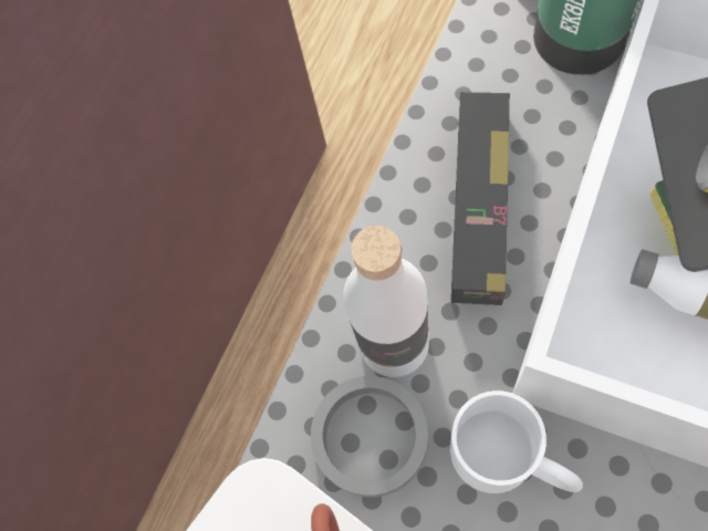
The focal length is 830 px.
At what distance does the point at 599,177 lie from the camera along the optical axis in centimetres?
62.4

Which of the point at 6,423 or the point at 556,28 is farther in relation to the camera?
the point at 6,423

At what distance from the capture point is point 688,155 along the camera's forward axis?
2.153 ft

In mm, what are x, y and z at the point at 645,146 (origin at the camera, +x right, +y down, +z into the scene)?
(267, -109, 756)

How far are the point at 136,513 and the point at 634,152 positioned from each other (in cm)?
108.0

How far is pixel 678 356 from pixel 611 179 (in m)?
0.169

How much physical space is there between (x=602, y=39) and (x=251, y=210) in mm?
809

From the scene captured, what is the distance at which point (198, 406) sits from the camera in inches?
60.53

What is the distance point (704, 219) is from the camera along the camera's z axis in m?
0.642

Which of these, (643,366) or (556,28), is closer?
(643,366)

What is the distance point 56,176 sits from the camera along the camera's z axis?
871 millimetres

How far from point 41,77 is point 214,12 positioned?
326 mm

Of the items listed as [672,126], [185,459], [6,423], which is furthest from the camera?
[185,459]

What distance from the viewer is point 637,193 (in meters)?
0.742

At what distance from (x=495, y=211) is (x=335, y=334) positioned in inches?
6.88

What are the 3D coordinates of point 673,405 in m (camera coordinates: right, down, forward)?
(0.217, 0.095, 0.563)

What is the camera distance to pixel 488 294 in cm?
69.6

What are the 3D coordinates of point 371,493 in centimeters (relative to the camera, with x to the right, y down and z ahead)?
(1.4, 18.1, 65.5)

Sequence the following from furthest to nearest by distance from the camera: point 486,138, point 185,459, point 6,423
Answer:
point 185,459
point 6,423
point 486,138

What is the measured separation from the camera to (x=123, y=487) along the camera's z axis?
4.410ft

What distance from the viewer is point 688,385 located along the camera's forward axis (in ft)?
2.233

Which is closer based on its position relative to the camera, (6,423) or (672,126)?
(672,126)

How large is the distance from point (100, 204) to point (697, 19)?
66.4cm
